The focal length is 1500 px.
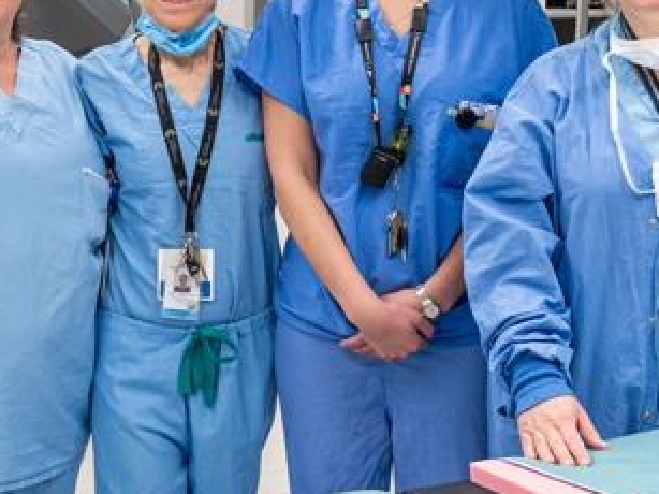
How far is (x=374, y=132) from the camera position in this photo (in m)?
2.18

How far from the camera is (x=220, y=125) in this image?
219 centimetres

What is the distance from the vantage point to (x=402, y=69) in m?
2.19

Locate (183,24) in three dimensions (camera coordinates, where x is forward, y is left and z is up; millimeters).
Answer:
(2175, 213, 324)

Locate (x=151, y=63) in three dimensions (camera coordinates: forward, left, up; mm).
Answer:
(2183, 261, 269)

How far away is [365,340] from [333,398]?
11 cm

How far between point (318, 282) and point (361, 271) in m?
0.06

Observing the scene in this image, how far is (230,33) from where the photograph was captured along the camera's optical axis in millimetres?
2288

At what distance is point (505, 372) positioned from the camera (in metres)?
1.82

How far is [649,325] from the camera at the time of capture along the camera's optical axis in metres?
1.87

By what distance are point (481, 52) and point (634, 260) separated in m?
0.48

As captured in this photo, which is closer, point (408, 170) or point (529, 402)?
point (529, 402)

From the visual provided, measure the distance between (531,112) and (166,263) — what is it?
0.58 metres

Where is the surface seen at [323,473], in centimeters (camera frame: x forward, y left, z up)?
(225, 1, -33)

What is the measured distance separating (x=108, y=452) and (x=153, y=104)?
507 mm

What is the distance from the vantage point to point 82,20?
12.7 ft

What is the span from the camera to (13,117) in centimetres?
207

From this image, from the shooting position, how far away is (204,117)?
2187 mm

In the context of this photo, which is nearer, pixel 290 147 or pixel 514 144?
pixel 514 144

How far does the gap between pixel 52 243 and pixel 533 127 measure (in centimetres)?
68
